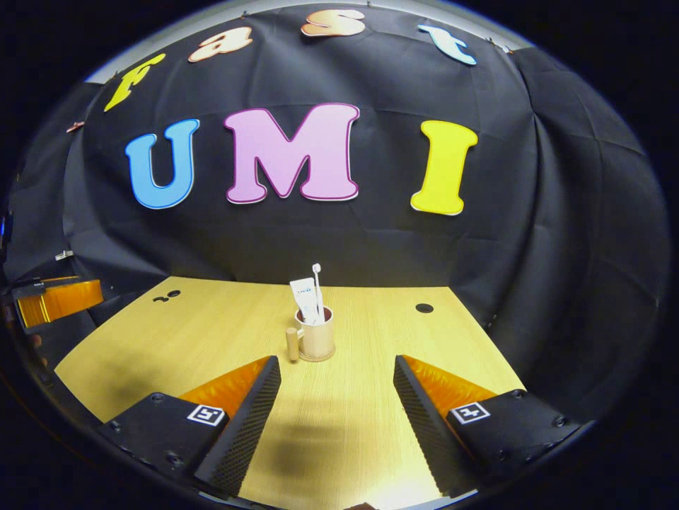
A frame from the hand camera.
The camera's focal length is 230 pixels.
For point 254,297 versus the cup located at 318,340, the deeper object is point 254,297.
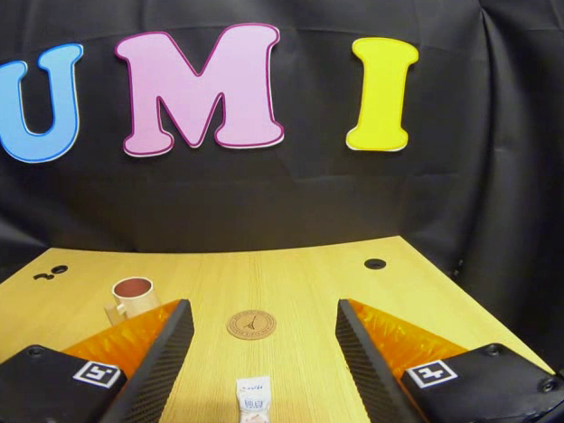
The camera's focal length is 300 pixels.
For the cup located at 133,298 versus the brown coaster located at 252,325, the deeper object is the brown coaster.
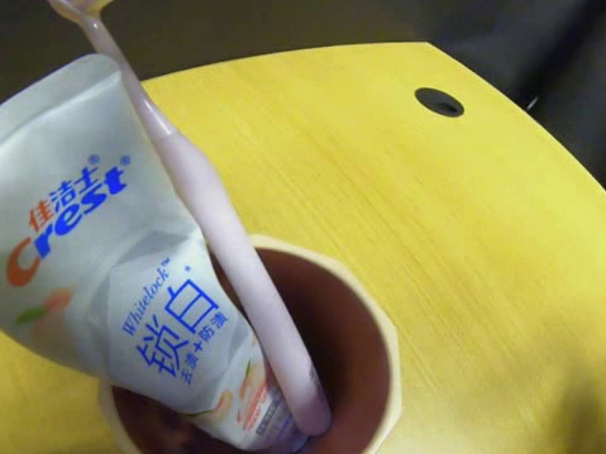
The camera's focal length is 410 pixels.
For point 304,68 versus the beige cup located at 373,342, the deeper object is point 304,68.
